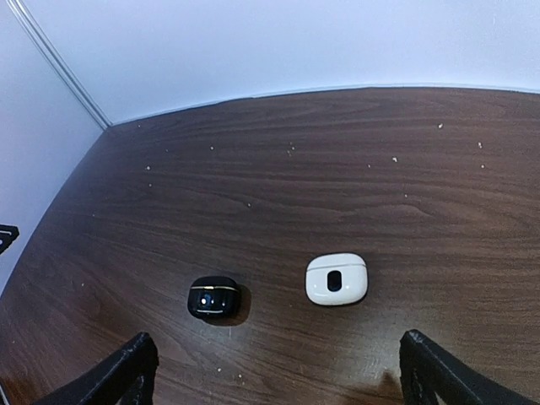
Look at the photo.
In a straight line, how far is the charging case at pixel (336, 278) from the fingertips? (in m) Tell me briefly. 0.146 m from the fingertips.
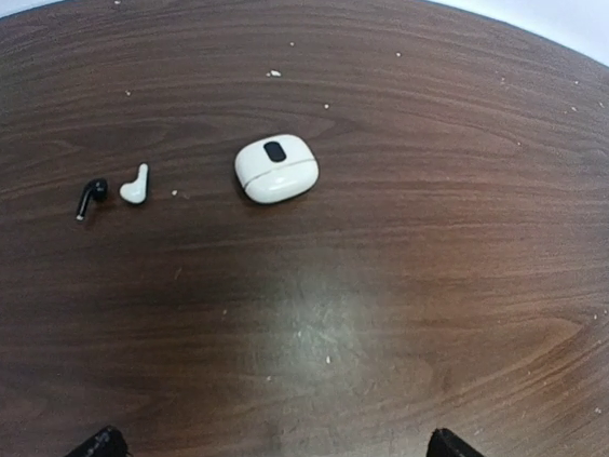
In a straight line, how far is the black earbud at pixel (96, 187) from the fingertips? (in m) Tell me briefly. 0.210 m from the fingertips.
